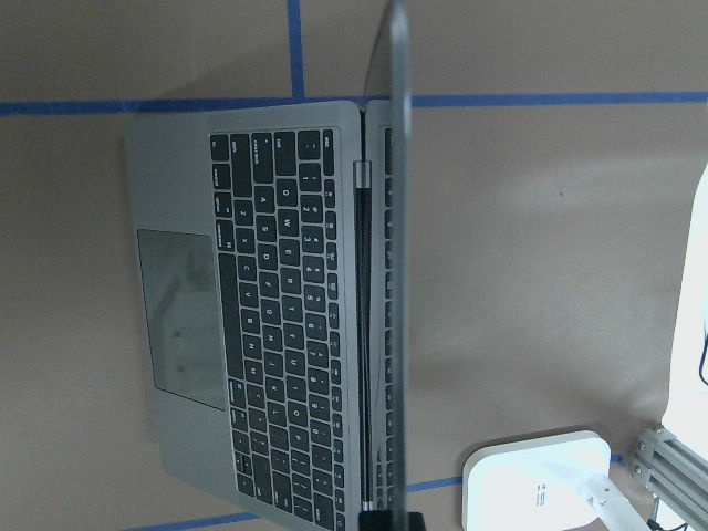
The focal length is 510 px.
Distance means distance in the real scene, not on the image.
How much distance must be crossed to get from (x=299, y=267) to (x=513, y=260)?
25.1cm

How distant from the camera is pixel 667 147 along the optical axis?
0.482m

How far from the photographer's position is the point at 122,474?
0.460 m

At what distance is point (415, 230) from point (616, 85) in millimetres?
223

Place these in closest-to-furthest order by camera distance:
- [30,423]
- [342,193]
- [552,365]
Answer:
[342,193] → [30,423] → [552,365]

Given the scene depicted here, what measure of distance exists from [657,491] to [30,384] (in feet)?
2.019

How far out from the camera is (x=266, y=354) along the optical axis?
34.8 centimetres

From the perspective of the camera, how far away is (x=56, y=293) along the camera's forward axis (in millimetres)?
409

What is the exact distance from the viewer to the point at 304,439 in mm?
347

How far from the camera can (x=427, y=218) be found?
18.00 inches

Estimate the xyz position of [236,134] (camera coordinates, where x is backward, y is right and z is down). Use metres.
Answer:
(-0.317, -0.073, -0.082)

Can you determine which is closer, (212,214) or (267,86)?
(212,214)

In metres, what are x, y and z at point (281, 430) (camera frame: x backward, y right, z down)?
(-0.357, -0.050, 0.113)

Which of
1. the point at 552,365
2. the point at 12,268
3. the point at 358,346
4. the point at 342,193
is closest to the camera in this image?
the point at 342,193

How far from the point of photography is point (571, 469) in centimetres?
54.4

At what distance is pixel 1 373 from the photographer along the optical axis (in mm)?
417

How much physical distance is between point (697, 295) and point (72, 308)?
59.6cm

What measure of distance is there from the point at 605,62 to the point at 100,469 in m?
0.574

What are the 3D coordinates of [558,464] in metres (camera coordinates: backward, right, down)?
(-0.540, 0.215, 0.207)

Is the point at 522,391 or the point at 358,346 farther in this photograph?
the point at 522,391

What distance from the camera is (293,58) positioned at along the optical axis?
40.8 centimetres

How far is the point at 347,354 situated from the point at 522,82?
29.2 cm

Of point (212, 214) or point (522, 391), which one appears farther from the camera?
point (522, 391)
